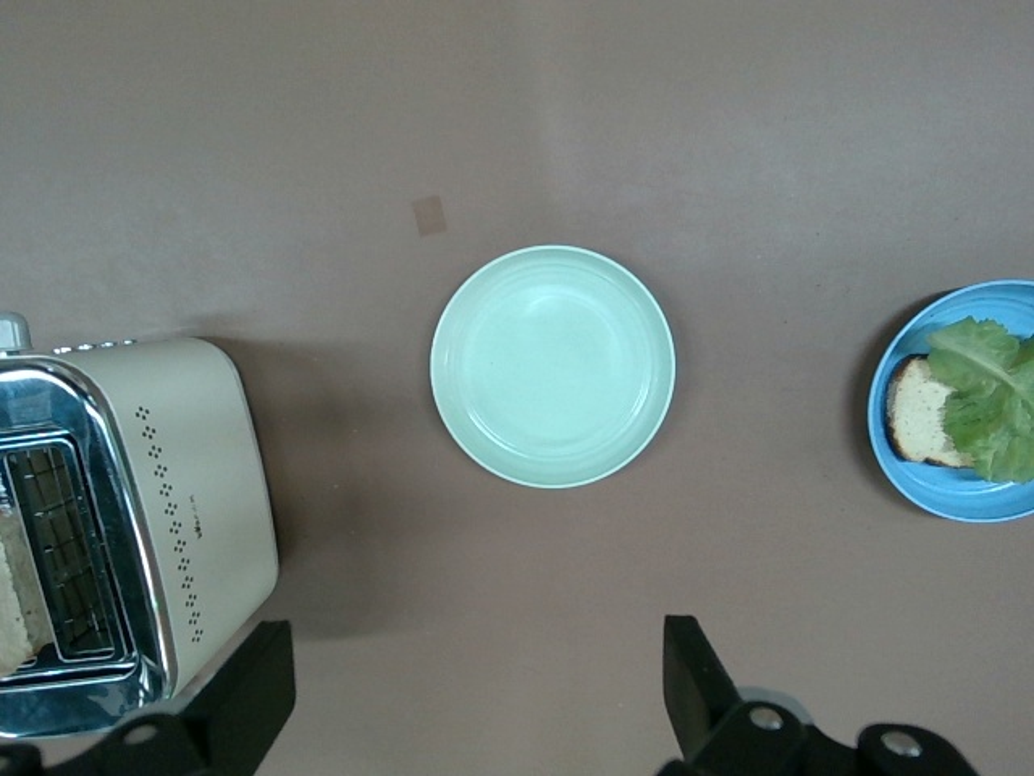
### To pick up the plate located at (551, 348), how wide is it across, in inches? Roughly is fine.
8 inches

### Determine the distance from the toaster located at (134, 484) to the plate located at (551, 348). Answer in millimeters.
313 millimeters

